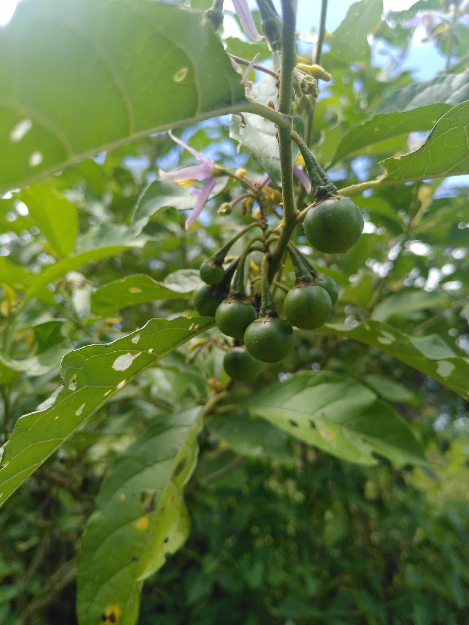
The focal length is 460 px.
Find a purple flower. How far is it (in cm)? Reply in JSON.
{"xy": [193, 175], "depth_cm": 13.4}
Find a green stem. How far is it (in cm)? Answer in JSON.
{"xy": [315, 172], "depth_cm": 9.3}
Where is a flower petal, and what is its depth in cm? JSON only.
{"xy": [188, 173], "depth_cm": 13.3}
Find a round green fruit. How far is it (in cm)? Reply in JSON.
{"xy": [334, 225], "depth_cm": 8.9}
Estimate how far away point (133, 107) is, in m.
0.068
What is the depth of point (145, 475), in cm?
14.3
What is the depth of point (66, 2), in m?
0.062
